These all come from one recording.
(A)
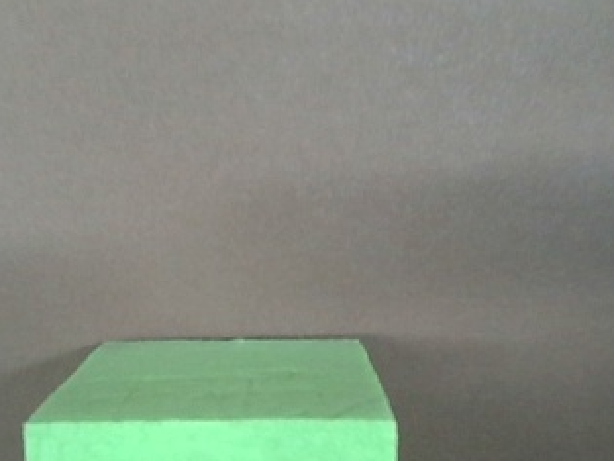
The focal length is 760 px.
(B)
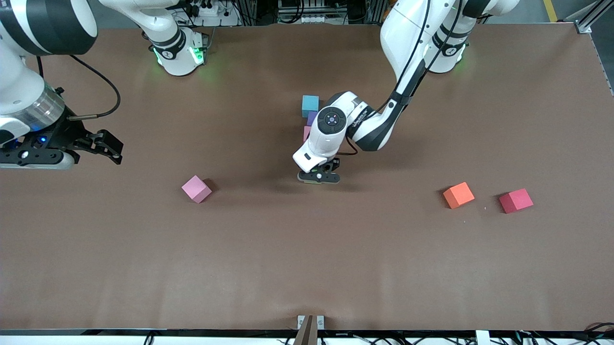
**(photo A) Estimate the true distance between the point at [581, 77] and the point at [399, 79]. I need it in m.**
0.045 meters.

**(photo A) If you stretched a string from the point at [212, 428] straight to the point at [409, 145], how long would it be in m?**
0.093 meters.

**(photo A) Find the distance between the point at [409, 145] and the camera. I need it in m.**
0.184 meters.

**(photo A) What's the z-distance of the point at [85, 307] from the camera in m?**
0.174 meters.

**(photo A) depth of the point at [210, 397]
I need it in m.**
0.129 meters.

